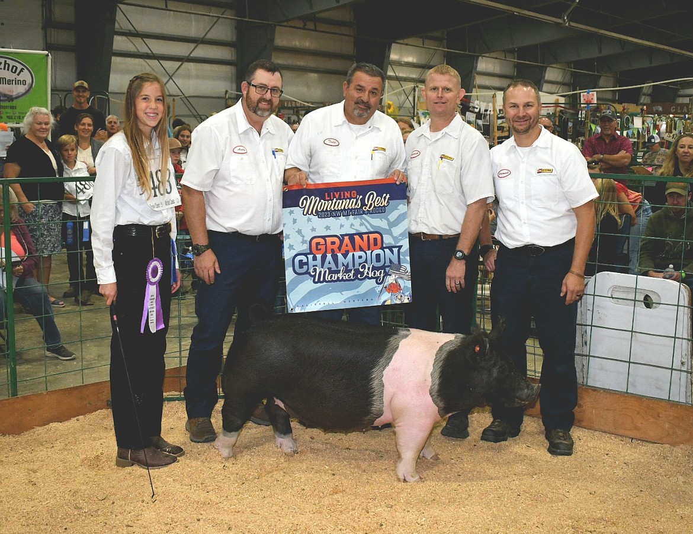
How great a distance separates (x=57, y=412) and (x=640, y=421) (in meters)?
3.33

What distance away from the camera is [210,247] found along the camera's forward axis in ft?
11.2

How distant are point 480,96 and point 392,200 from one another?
2012 cm

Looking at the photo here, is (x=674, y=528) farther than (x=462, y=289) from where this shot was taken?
No

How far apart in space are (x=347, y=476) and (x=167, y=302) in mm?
1226

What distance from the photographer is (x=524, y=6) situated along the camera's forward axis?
56.3 ft

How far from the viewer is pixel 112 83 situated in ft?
44.9

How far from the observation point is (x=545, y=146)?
334 centimetres

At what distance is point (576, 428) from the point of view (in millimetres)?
3943

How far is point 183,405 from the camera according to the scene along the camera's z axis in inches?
165

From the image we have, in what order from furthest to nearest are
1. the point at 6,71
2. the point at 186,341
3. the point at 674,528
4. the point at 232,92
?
the point at 232,92 > the point at 6,71 > the point at 186,341 > the point at 674,528

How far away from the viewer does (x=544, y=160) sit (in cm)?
333

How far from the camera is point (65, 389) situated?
3922mm

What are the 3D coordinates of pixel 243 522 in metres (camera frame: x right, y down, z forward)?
(-0.43, 1.08, 2.83)

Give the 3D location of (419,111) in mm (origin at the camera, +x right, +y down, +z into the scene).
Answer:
(1390, -2989, 12812)

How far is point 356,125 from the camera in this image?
11.6 feet

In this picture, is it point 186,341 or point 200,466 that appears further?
point 186,341

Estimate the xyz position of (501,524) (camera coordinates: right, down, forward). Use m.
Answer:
(0.66, 1.09, 2.83)

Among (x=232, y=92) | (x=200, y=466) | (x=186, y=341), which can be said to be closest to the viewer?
(x=200, y=466)

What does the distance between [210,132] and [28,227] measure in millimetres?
2915

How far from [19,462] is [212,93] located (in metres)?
13.1

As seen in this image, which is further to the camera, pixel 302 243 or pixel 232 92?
pixel 232 92

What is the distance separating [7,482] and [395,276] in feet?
6.97
